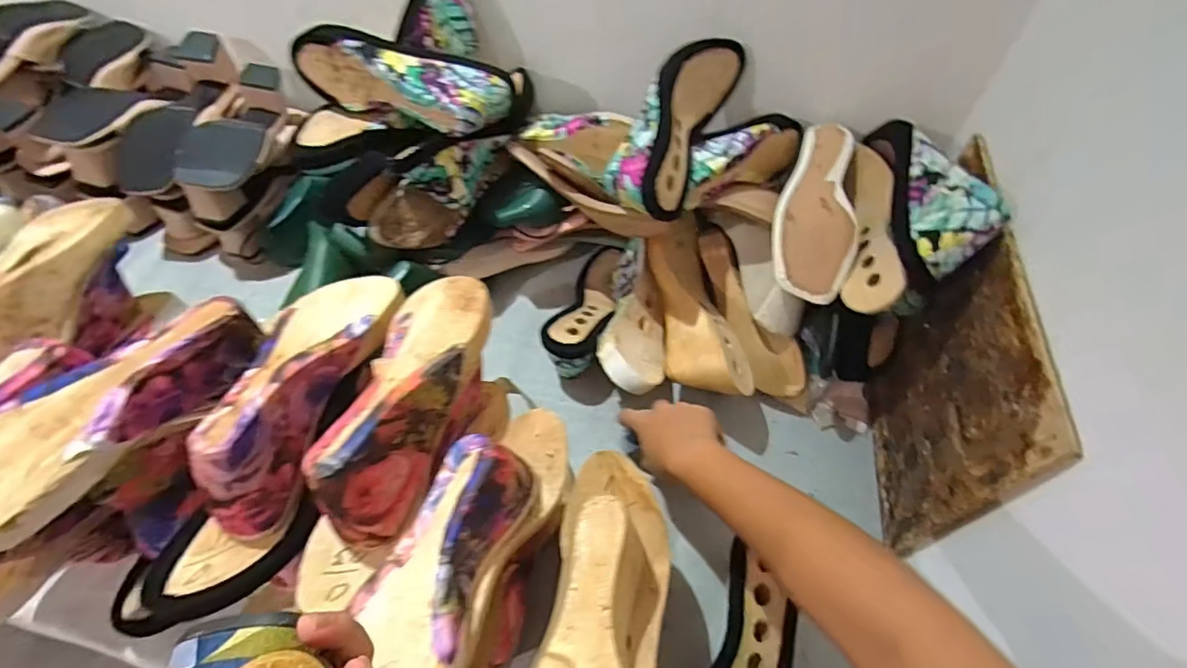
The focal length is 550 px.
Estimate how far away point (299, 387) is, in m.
0.417
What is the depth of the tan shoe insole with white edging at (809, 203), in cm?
59.5
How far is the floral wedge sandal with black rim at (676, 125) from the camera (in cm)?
57.5
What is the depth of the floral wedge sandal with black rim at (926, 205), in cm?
55.2
